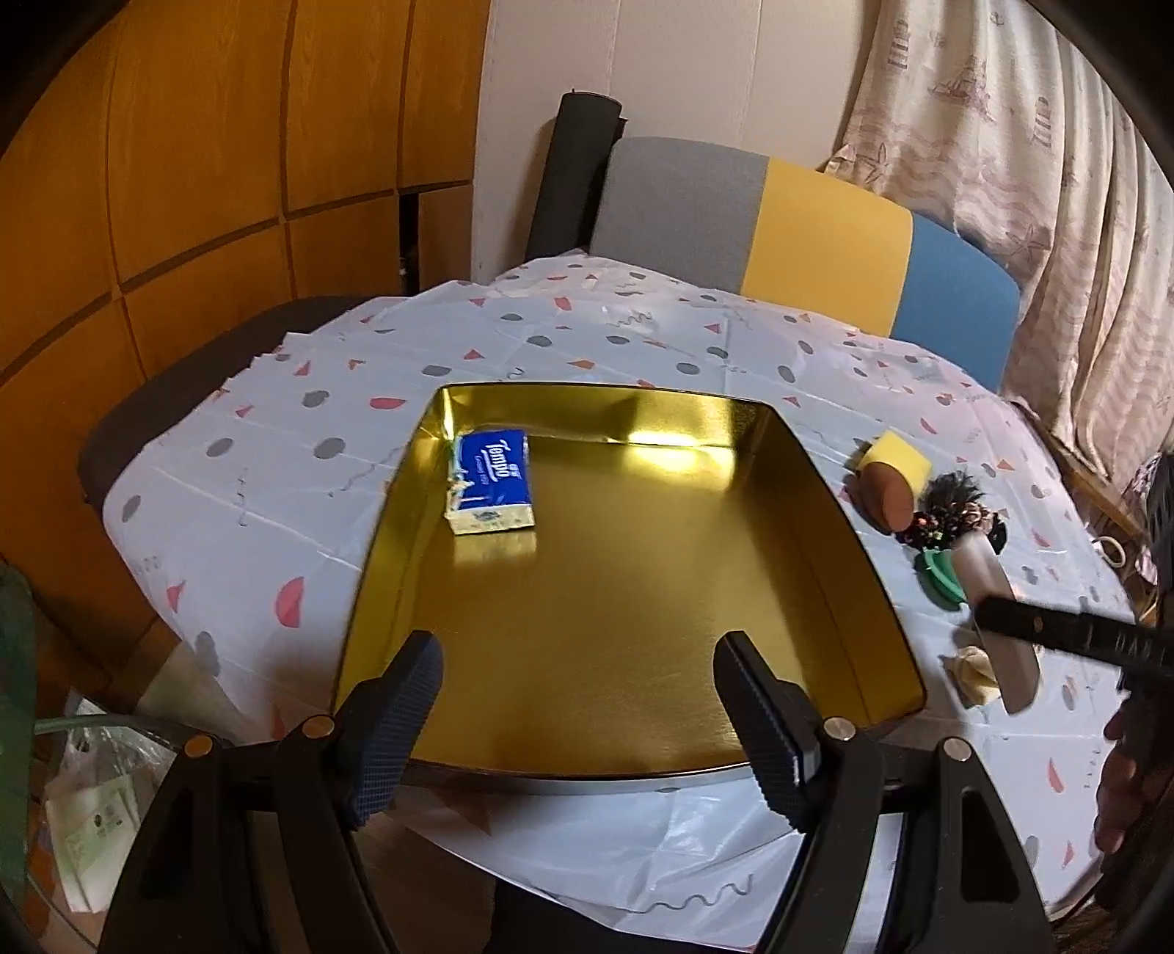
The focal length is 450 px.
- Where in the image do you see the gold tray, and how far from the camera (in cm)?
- (x=624, y=588), 26.9 cm
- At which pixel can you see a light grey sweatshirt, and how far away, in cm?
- not visible
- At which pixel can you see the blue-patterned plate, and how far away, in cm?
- no blue-patterned plate in view
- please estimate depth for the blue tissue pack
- approximately 28.1 cm
